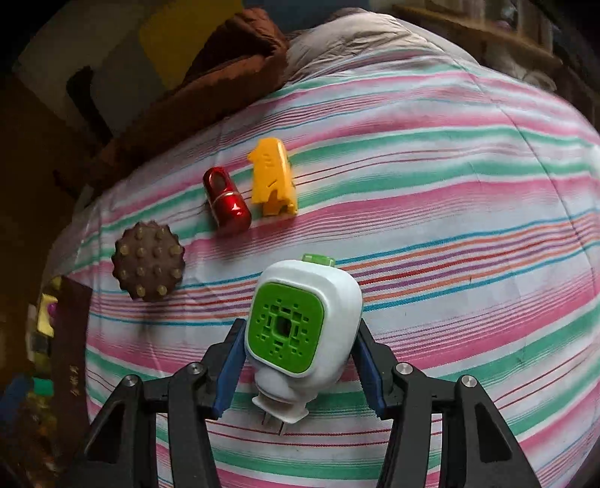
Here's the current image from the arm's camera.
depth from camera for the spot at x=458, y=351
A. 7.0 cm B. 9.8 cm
B
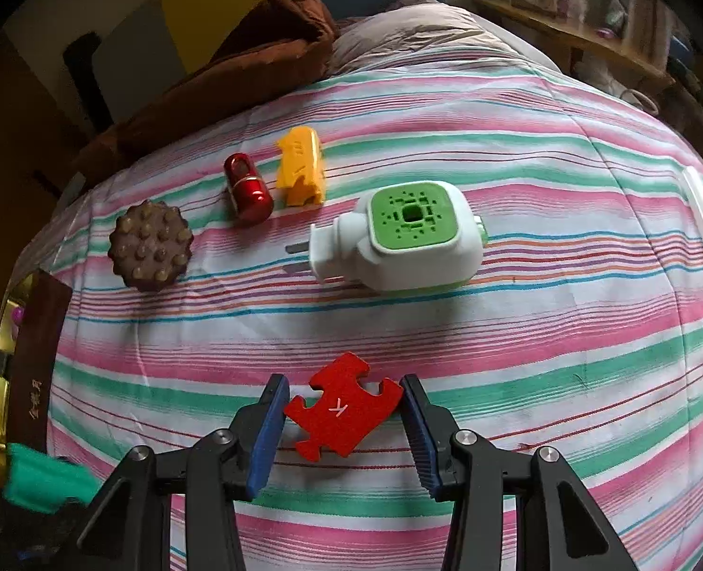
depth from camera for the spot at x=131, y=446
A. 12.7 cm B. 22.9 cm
A
